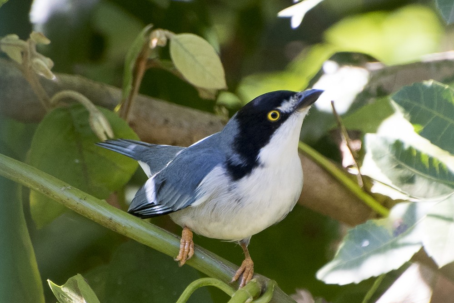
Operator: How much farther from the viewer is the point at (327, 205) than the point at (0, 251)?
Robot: 0.068 m.
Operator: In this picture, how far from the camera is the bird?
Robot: 0.363 m.
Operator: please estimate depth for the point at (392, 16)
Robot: 0.514 m.
